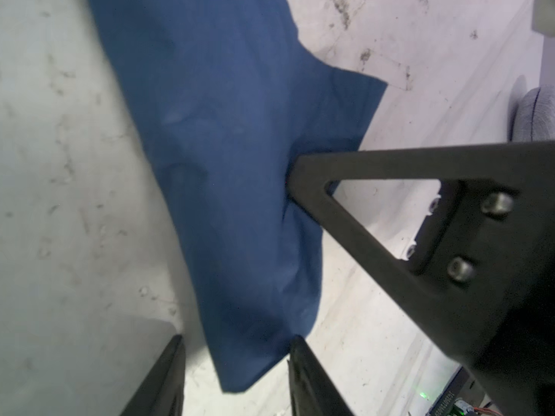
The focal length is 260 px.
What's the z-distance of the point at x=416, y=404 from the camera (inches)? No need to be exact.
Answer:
10
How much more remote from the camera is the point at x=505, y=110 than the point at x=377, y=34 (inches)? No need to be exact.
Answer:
6
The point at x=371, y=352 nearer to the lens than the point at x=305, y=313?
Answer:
no
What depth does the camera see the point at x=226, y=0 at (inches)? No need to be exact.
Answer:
3
